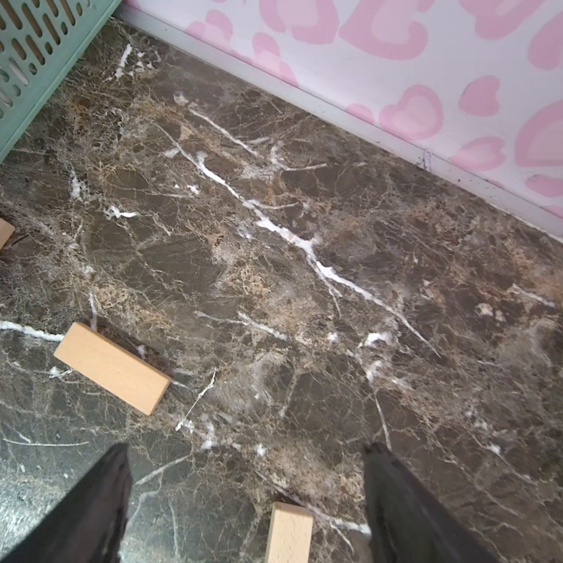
I'm aiming for the plank at pixel <291, 519>: left or right from here?

right

right shift needed to reach the block at pixel <134, 382>? (yes/no)

no

How far is the plank at pixel <291, 519> displaced vertically from the end effector's aim, in the end effector frame in cm? Round it. Leave out the unit. Use signs: + is up.

-16

Along the approach direction, how far is the block at pixel <134, 382> past the fingertips in cm? Round it. Leave out the unit.

13

would 13 cm of forward travel leave the gripper short of the plank at pixel <291, 519>
(yes/no)

no

